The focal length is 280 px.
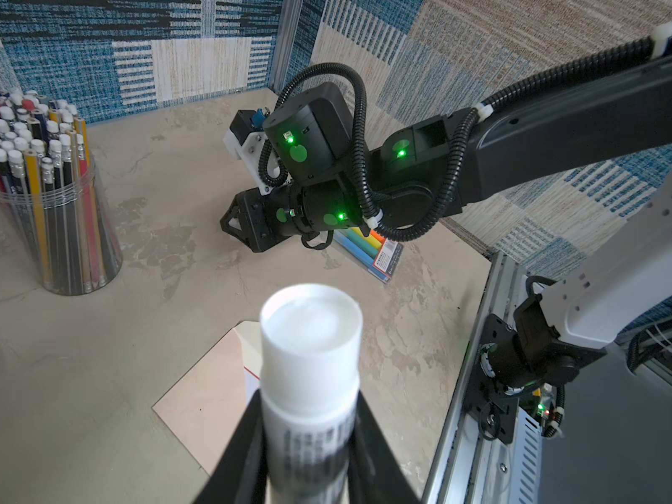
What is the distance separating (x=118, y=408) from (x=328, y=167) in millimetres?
298

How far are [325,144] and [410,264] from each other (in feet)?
1.221

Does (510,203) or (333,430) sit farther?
(510,203)

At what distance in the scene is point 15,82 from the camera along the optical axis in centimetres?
36.3

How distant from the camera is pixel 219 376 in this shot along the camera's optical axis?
31.4 centimetres

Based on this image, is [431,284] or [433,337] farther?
[431,284]

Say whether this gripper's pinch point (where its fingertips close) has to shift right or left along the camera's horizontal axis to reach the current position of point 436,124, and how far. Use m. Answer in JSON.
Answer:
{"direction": "right", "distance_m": 0.089}

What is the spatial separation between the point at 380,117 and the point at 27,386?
751mm

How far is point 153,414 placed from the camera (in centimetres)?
27.1

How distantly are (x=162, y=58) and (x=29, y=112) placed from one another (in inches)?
16.99

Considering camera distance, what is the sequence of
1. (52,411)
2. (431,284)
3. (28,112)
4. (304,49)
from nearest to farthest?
(28,112), (52,411), (431,284), (304,49)

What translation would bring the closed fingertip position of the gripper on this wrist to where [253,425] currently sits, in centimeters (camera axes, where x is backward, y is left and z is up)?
(2.6, 1.0, 0.8)

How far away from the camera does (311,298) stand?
6.9 cm

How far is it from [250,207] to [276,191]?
35mm

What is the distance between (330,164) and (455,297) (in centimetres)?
41.2

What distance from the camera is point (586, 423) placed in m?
0.495

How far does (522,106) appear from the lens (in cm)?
21.0

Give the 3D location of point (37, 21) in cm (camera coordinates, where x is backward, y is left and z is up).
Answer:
(-34.7, 42.1, 30.4)

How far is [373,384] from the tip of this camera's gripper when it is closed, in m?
0.320

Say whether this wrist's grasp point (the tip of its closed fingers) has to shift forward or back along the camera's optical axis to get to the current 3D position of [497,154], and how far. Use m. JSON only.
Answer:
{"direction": "forward", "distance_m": 0.124}

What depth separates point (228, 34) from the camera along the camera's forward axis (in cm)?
60.2

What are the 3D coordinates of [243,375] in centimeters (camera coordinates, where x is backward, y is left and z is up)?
(-32.5, 11.0, -13.5)

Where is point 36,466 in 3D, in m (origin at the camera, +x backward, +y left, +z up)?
(-0.220, 0.254, -0.171)

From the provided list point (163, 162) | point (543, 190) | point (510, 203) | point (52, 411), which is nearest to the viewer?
point (52, 411)

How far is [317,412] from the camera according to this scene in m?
0.063

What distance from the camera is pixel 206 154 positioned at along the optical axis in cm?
51.4

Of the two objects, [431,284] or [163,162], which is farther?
[431,284]
